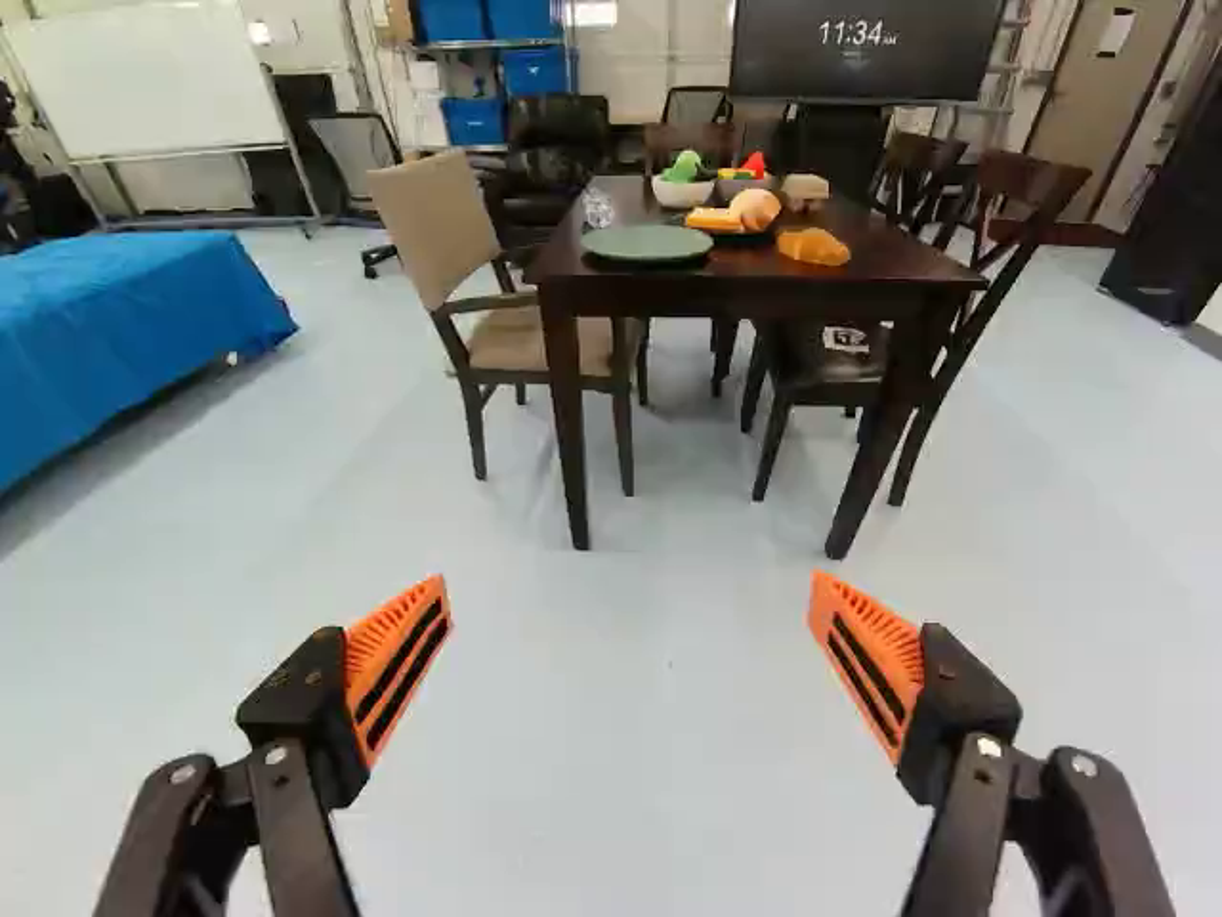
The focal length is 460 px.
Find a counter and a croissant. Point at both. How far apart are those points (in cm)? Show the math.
Counter: at (879, 287), depth: about 74.0 cm
Croissant: at (816, 247), depth: about 76.7 cm
Difference in the image plane: about 12.1 cm
Depth difference = 76.7 - 74.0 = 2.7 cm
Total distance = sqrt(difference in the image plane^2 + depth difference^2) = sqrt(12.1^2 + 2.7^2) = 12.4 cm
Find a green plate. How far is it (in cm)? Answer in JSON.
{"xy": [646, 243], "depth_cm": 86.8}
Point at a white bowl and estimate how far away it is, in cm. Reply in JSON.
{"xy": [682, 195], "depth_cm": 111.3}
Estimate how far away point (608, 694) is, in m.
0.906
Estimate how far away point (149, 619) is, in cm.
103.6
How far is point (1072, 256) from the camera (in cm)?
333.3
